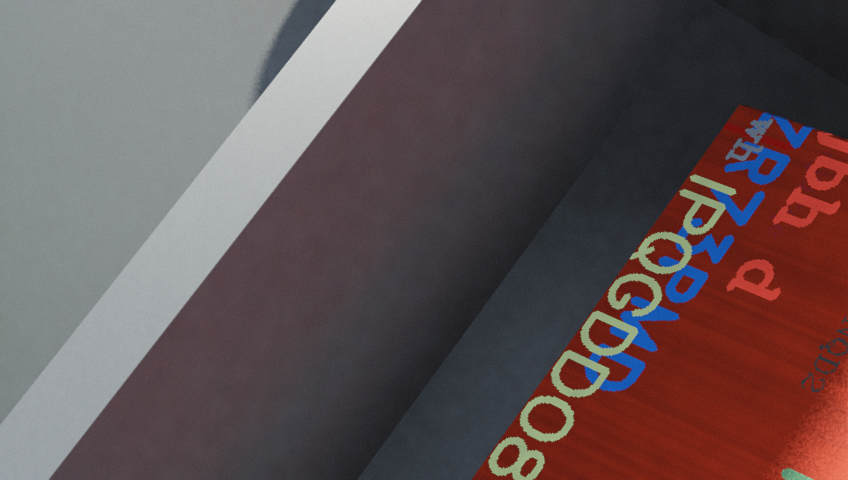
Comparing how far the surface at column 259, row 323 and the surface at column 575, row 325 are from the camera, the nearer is the surface at column 259, row 323.
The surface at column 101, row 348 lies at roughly 25 cm from the camera.
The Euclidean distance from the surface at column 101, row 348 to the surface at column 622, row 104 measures 25 cm.
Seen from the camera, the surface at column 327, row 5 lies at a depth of 50 cm.
